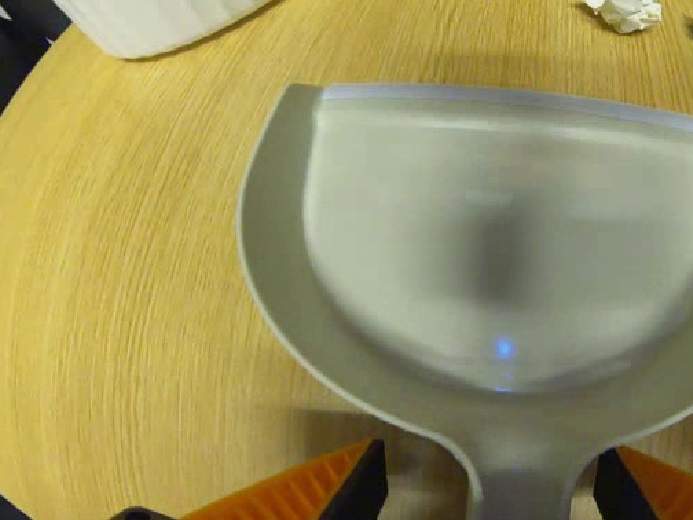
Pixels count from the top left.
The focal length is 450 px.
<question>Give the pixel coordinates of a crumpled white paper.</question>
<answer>623,3</answer>
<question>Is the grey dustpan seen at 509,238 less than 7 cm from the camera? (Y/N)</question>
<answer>N</answer>
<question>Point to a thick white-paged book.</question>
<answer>I'd need a view that shows the thick white-paged book, and this one doesn't.</answer>
